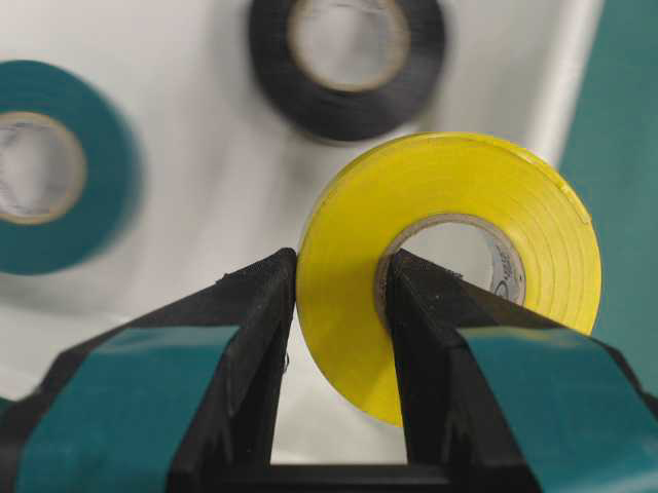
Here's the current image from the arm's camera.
point 270,174 range from camera	0.237 metres
point 203,249 camera depth	0.236 metres
camera depth of point 381,247	0.136 metres
depth gap point 93,122 vs point 426,321	0.120 metres
point 426,321 to point 270,174 straight line	0.147 metres
point 377,206 or point 133,121 nearer camera	Point 377,206
point 93,122 → point 203,249 length	0.057 metres
